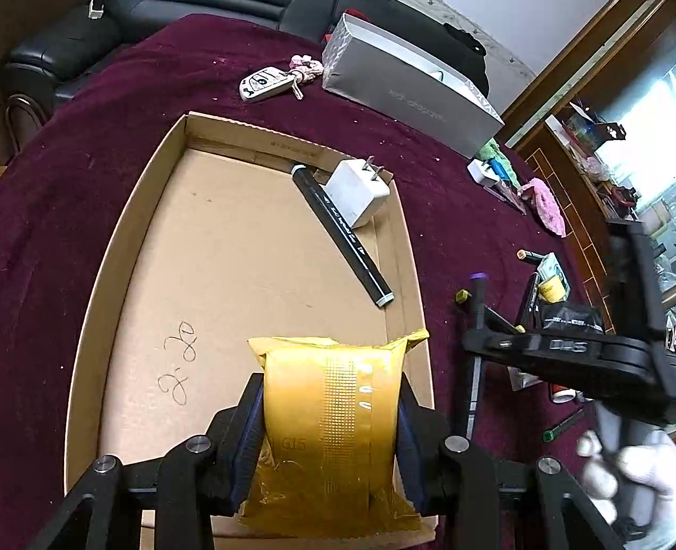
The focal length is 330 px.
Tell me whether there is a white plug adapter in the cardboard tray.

Yes, there is.

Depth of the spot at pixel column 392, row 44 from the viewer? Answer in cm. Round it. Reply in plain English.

Roughly 49 cm from the viewpoint.

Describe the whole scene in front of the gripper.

A black gripper is holding a shiny yellow packet over a shallow cardboard tray that also contains a black marker and a white plug adapter. The tray sits on a dark maroon cloth, with keys, a grey box and assorted small items around it. Another black robotic device and a white-gloved hand are visible on the right.

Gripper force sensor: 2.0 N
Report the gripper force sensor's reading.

The gripper force sensor reads 2.0 N.

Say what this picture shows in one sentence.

A black gripper holds a yellow packet above a cardboard tray on a maroon cloth, with various small objects nearby.

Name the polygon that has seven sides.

A heptagon.

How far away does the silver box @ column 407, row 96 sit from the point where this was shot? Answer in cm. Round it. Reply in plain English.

Its depth is about 42 cm.

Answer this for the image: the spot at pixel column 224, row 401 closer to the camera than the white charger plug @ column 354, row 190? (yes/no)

Yes.

